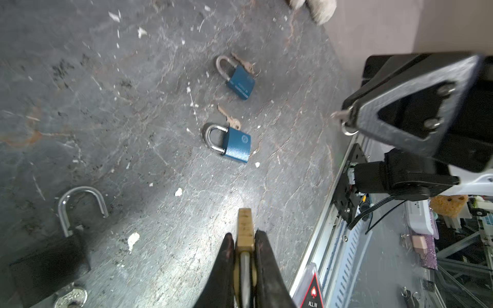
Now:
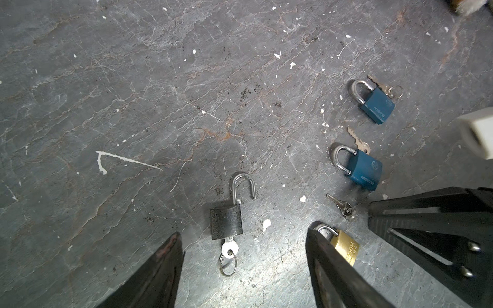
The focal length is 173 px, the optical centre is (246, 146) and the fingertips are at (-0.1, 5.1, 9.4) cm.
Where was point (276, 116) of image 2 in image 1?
[125, 100]
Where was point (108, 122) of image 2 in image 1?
out of view
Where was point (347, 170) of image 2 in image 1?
[221, 149]
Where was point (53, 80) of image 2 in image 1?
out of view
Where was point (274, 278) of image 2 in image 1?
[155, 297]
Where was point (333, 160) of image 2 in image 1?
[206, 142]
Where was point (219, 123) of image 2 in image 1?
[11, 118]
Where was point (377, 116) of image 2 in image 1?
[242, 92]
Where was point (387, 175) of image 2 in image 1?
[257, 145]
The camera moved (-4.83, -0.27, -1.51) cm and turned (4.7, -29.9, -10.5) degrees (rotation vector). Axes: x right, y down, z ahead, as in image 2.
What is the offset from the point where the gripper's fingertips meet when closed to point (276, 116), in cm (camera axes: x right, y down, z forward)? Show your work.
Same point in image 1: (125, 100)
Lens distortion: small
With the camera's turn undone = (125, 100) rotated by (-4.7, 29.9, 10.5) degrees = (238, 112)
Disparity in x = 238 − 276 = -38 px
Pixels from centre = 238 − 246 = -8 px
Depth = (focal length × move right − pixels from centre × move ahead) / disparity = (173 × (-4.83) − (-8) × (-1.51)) / (-38) = (-835.59 − 12.08) / (-38) = -847.67 / (-38) = 22.3 cm
Right of the camera ≈ 3.9 cm
Down from the camera ≈ -3.6 cm
Offset = (right, down, depth) − fingertips = (3.9, -3.6, 22.3) − (-0.1, 5.1, 9.4) = (4.0, -8.7, 12.9) cm
Would closing now pinch that exact spot? no
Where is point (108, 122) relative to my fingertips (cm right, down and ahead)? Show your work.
Same point in image 1: out of view, so can't triangulate
Estimated depth ≈ 18.9 cm
Right of the camera ≈ -15.1 cm
Down from the camera ≈ -2.4 cm
Offset = (right, down, depth) − fingertips = (-15.1, -2.4, 18.9) − (-0.1, 5.1, 9.4) = (-15.0, -7.5, 9.5) cm
Would closing now pinch that exact spot? no
